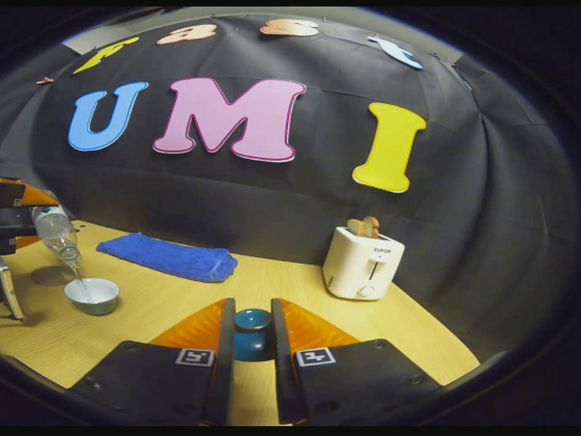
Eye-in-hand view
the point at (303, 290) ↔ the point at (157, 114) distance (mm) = 619
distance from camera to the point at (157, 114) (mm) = 397
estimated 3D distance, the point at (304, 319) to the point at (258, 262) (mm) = 425
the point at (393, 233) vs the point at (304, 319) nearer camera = point at (304, 319)
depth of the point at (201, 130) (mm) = 430
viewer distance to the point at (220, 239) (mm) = 534
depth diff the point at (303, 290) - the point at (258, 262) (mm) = -112
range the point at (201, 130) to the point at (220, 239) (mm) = 332
